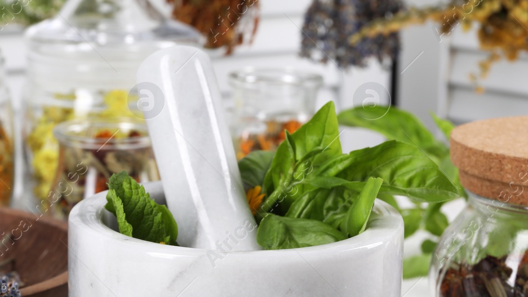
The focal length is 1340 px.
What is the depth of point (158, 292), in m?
0.454
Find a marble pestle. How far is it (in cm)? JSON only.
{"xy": [194, 150], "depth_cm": 49.7}
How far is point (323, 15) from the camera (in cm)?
104.6
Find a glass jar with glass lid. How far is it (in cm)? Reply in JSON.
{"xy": [93, 49], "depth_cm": 74.2}
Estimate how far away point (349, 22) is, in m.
1.039
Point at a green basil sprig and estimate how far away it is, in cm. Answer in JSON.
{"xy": [345, 178], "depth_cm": 50.2}
